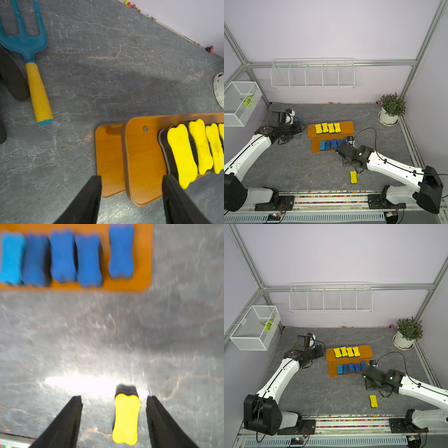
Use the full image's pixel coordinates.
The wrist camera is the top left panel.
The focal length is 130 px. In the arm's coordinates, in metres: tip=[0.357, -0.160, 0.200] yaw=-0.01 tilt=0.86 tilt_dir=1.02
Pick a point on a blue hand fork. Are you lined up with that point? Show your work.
Blue hand fork: at (26, 48)
Spot straight below the gripper: (81, 158)
Error right in the image ~ -0.111 m
Error up in the image ~ 0.181 m
Image right, in the arm's axes = (cos(yaw), sin(yaw)) = (cos(-0.01), sin(-0.01)) = (1.000, -0.010)
Image up, in the arm's axes = (-sin(yaw), cos(yaw)) = (0.010, 1.000)
Move = error right * image right + error up * image up = -0.111 * (1.000, -0.010) + 0.181 * (0.010, 1.000) = (-0.109, 0.182) m
Target = tip + move = (0.357, -0.160) + (-0.109, 0.182) = (0.248, 0.022) m
Length of the move = sqrt((-0.109)**2 + 0.182**2) = 0.212 m
Lined up (within 0.02 m)? 0.212 >= 0.02, so no
